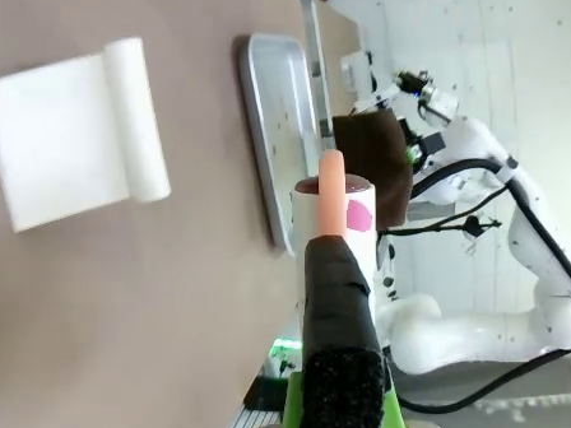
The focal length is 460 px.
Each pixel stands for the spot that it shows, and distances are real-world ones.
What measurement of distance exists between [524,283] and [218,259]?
11.888ft

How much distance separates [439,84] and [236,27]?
10.257ft

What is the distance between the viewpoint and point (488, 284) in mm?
3598

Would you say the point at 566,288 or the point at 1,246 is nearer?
the point at 1,246

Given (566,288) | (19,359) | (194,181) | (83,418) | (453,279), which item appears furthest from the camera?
(453,279)

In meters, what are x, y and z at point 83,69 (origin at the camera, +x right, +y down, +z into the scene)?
(-0.132, -0.096, 0.275)

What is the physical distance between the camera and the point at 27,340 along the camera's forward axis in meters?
0.275

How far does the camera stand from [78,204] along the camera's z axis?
29.0cm

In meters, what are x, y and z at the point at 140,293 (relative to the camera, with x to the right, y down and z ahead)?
(-0.133, 0.071, 0.407)

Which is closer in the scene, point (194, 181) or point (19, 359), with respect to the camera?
point (19, 359)

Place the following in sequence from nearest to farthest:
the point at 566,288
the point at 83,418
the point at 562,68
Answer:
the point at 83,418, the point at 566,288, the point at 562,68

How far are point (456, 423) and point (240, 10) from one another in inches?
141.69

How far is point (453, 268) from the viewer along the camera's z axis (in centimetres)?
366.9

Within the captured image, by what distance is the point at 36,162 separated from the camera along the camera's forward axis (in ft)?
0.895

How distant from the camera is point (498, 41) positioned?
312.3cm

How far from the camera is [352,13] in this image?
11.395 feet

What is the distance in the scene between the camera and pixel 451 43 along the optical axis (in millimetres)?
3272

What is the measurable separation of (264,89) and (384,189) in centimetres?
28.3

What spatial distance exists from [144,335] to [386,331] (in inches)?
27.30

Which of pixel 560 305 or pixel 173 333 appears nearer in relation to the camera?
pixel 173 333

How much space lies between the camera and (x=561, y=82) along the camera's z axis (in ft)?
9.903

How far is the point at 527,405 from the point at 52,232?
13.100ft

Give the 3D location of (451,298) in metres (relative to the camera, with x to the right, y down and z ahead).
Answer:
(1.425, 0.715, 3.746)
